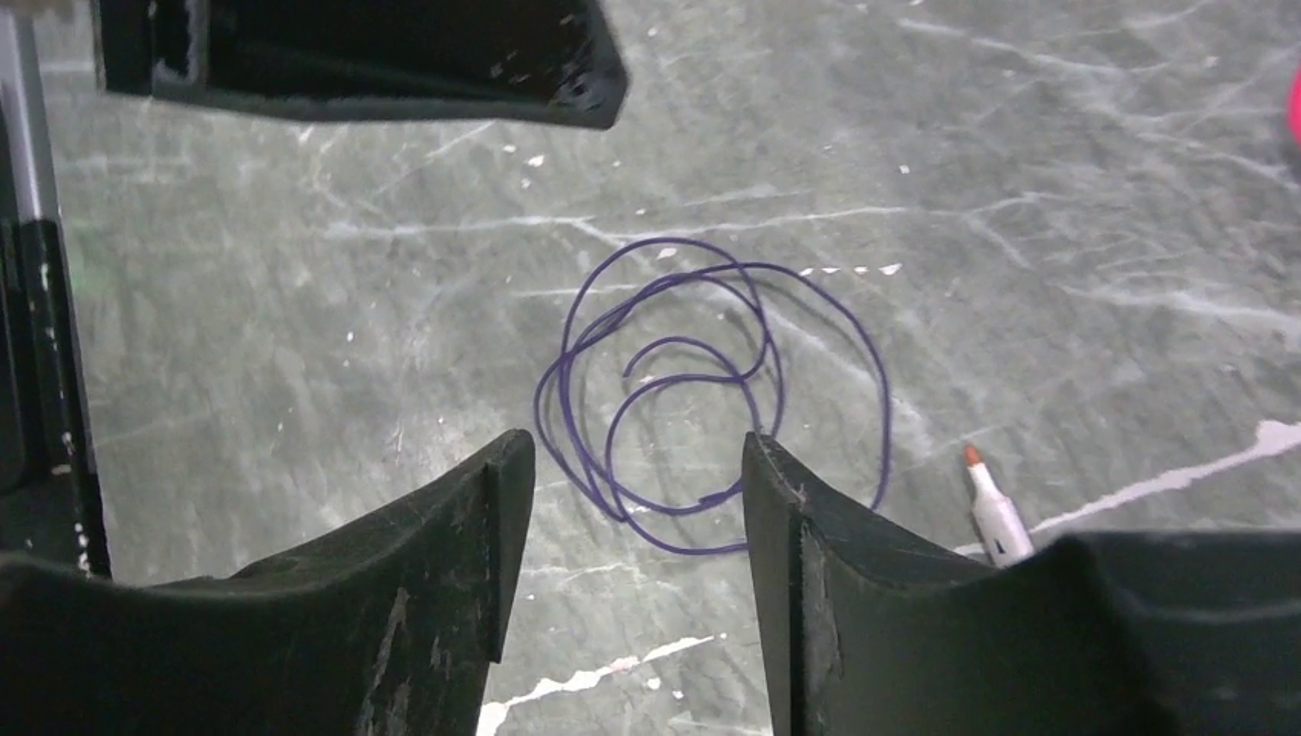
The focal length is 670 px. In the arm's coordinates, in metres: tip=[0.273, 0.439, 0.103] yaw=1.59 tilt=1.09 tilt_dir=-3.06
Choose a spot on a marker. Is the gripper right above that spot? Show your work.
Marker: at (1005, 535)
Spot straight below the gripper: (676, 471)
Error right in the image ≈ 0.108 m
Error up in the image ≈ -0.022 m
Image right, in the arm's axes = (cos(yaw), sin(yaw)) = (cos(1.59), sin(1.59)) = (-0.019, 1.000)
Image up, in the arm's axes = (-sin(yaw), cos(yaw)) = (-1.000, -0.019)
Move = error right · image right + error up · image up = 0.108 · (-0.019, 1.000) + (-0.022) · (-1.000, -0.019) = (0.020, 0.108) m
Goal = tip + move = (0.273, 0.439) + (0.020, 0.108) = (0.293, 0.547) m
Distance to move = √(0.020² + 0.108²) = 0.110 m
Lined up (within 0.02 m)? 0.110 ≥ 0.02, so no
